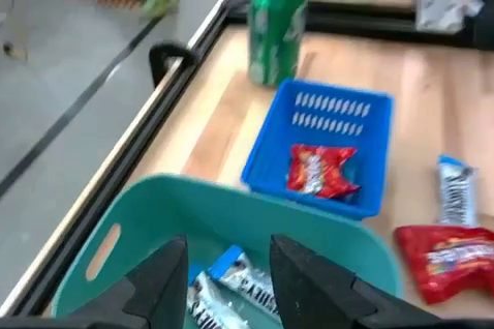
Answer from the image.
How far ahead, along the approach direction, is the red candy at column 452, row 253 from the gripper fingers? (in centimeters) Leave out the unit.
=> 13.9
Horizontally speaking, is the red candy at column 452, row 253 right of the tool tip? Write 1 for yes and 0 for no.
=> 1
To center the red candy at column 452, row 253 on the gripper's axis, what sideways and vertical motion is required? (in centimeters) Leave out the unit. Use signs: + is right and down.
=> 19.5, 8.6
